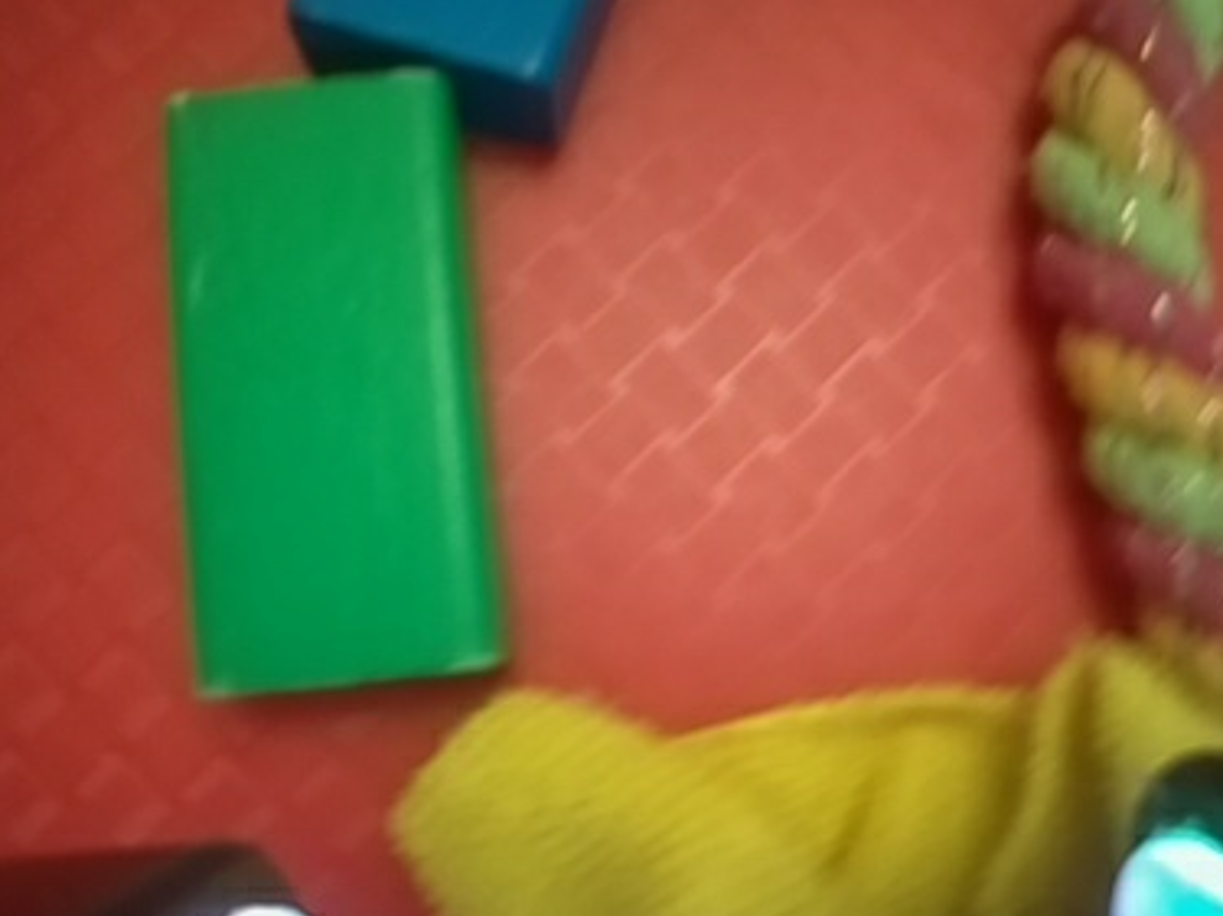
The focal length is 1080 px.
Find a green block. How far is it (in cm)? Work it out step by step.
Location: (344, 536)
Endpoints: (304, 87), (353, 681)
Apparent size = √((353 − 304)² + (681 − 87)²) = 596 px
Actual size ≈ 5.8 cm
Distance from the camera = focal length × actual size / apparent size = 1080 × 5.8 / 596 = 10.5 cm
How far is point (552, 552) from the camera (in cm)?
11.5
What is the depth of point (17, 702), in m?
0.107
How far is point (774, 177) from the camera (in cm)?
12.3
